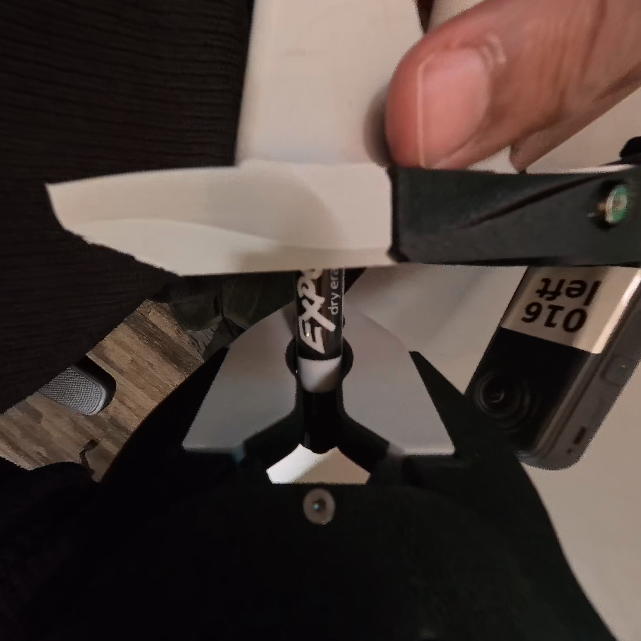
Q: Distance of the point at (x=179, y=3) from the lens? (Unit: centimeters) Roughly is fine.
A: 12
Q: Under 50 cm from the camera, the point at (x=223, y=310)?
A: yes
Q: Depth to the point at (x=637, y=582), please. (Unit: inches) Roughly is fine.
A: 9
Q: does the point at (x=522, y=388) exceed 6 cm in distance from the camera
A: yes
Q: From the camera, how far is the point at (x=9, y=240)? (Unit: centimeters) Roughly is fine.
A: 12
